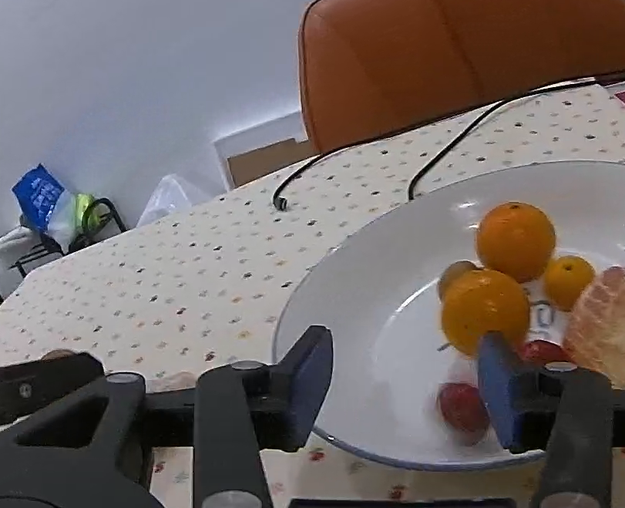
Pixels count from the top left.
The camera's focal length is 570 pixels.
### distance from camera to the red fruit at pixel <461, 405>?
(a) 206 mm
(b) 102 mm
a

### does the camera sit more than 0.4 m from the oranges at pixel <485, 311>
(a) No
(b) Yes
a

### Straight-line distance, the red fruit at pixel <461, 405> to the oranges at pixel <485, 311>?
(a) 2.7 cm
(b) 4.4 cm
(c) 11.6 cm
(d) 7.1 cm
b

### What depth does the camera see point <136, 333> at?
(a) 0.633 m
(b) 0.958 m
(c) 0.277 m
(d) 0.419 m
d

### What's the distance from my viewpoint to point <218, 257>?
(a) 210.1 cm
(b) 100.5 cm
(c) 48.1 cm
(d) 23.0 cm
c

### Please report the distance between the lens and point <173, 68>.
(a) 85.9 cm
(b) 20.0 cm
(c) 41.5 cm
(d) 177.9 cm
d

